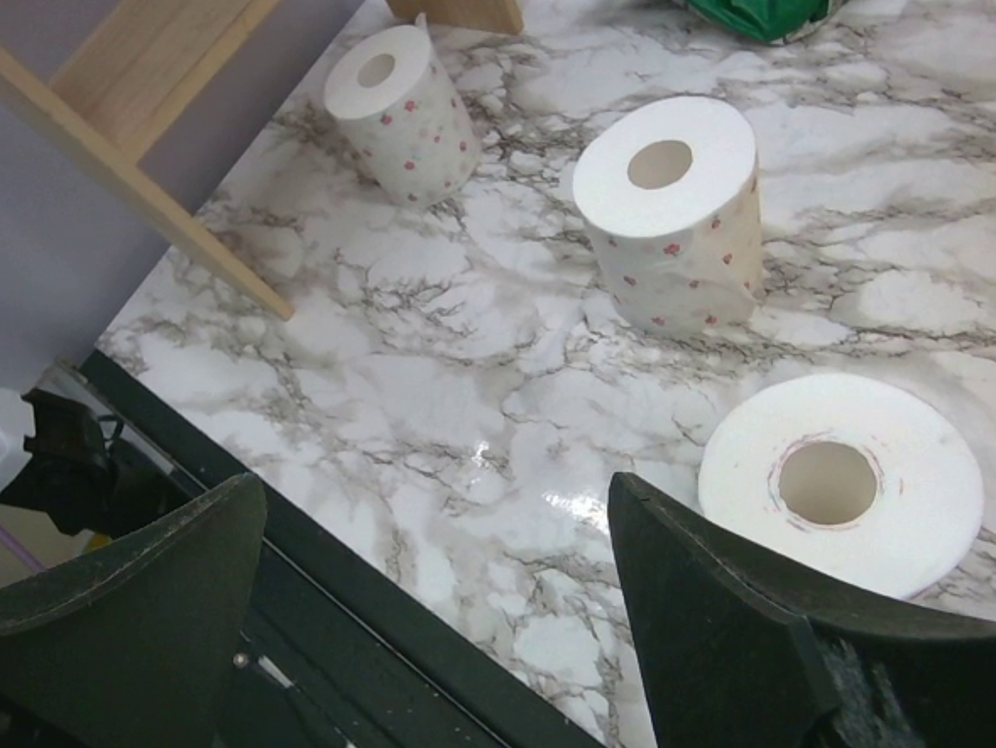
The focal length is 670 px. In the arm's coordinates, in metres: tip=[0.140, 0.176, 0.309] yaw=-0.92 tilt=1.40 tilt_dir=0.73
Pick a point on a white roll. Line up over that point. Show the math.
White roll: pixel (667, 183)
Where the gripper would land: (651, 664)
Gap right in the picture ≈ 0.065 m
Gap up in the picture ≈ 0.267 m
Picture right, in the arm's axes = (cos(yaw), sin(yaw)) = (cos(-0.92), sin(-0.92)) = (0.606, -0.796)
Picture up, in the arm's axes = (-sin(yaw), cos(yaw)) = (0.796, 0.606)
Move = gap right * picture right + gap up * picture up = 0.065 * (0.606, -0.796) + 0.267 * (0.796, 0.606) = (0.252, 0.110) m
New position = tip + move = (0.140, 0.176) + (0.252, 0.110) = (0.392, 0.286) m
Distance to move = sqrt(0.252^2 + 0.110^2) = 0.275 m
Already lined up (within 0.02 m)? 0.275 >= 0.02, so no
